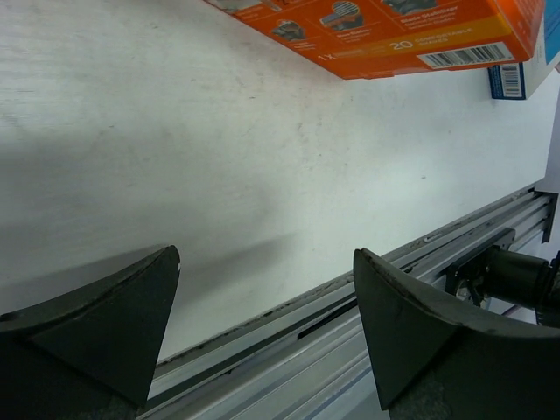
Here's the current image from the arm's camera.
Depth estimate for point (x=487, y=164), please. About 39.7 cm
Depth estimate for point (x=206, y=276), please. About 17.3 cm
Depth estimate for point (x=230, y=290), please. About 18.5 cm
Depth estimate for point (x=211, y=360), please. About 18.7 cm
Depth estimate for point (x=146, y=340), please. About 11.3 cm
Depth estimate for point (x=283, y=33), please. About 16.1 cm
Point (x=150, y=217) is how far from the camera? About 14.9 cm
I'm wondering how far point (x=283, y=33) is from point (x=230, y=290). About 13.1 cm
